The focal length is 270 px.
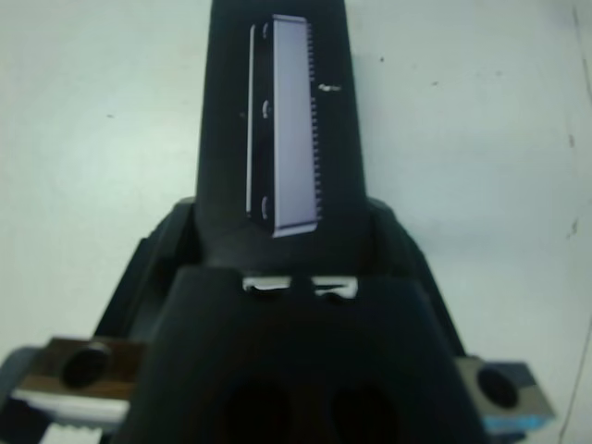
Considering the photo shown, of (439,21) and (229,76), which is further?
(439,21)

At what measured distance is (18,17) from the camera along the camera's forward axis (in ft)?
0.466

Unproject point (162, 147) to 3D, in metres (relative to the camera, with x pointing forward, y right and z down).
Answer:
(0.147, -0.063, -0.041)

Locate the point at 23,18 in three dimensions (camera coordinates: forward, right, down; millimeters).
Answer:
(142, -141, -113)

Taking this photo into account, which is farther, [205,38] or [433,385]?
[205,38]

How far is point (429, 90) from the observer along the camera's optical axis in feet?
0.483

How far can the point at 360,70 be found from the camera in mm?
146

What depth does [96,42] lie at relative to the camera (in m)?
0.143

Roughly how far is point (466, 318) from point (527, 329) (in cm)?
3.8

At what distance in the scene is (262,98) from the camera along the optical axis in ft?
0.335

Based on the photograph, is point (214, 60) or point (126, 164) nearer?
point (214, 60)

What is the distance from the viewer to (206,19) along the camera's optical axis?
0.471 ft

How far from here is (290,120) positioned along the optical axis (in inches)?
3.94

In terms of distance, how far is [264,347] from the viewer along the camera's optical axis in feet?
0.151

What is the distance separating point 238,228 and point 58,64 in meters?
0.146

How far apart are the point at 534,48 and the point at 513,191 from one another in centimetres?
8.1

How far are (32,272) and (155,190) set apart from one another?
83 millimetres

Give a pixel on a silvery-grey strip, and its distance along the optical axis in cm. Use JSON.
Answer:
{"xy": [291, 139], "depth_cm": 9.9}
